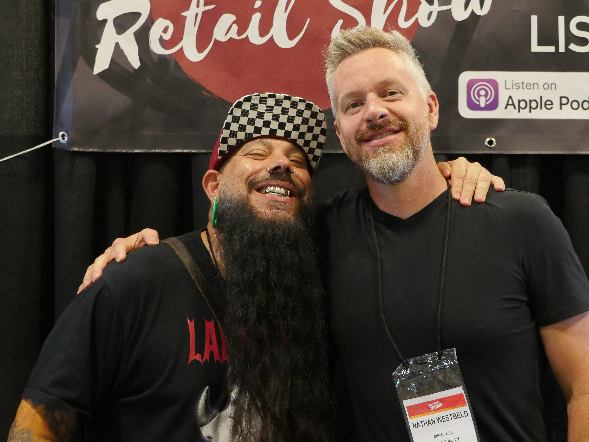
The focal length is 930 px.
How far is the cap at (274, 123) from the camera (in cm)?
160.3
